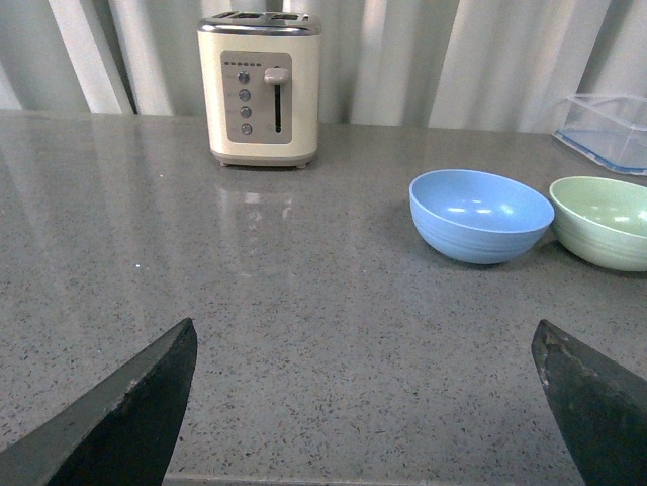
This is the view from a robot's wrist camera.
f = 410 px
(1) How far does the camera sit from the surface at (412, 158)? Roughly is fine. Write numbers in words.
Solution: Twenty-five inches.
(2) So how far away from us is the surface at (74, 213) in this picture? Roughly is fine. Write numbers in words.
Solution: Eighteen inches.
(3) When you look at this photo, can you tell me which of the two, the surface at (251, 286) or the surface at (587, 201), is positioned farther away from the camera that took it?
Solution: The surface at (587, 201).
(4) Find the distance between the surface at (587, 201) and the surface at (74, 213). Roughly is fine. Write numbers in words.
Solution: Twenty-three inches.
